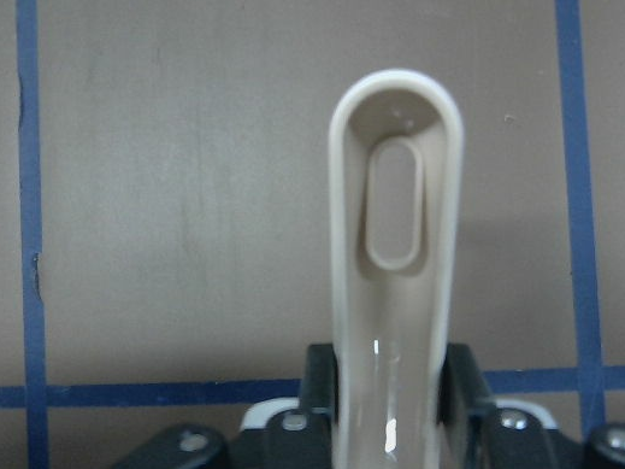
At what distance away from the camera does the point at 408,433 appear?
163 mm

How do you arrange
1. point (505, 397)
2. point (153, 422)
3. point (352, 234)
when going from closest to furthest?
point (352, 234) → point (505, 397) → point (153, 422)

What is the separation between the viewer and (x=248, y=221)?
0.797ft

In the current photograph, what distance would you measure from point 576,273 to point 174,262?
169mm

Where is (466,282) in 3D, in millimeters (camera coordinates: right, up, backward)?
(64, -20, -226)

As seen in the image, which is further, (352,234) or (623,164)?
(623,164)

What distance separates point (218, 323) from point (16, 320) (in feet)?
0.30

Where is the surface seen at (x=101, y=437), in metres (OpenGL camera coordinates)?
(-0.091, -0.088, -0.244)

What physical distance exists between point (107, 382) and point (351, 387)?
0.437 feet

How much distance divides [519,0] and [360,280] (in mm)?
153

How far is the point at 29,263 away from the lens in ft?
0.84

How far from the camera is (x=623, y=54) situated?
0.738ft

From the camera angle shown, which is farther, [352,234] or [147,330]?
[147,330]

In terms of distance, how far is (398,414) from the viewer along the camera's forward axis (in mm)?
164

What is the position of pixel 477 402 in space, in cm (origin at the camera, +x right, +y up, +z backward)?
(3.5, -3.6, -11.7)

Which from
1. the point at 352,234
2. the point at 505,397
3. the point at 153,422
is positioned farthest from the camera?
the point at 153,422

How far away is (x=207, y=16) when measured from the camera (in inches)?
9.97

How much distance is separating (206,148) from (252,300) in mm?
70

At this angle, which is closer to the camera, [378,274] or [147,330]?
[378,274]

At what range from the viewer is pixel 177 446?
9.9 centimetres

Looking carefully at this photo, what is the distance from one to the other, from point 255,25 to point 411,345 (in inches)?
6.37

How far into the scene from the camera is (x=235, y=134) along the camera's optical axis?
0.811 feet

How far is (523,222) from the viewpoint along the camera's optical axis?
225 millimetres
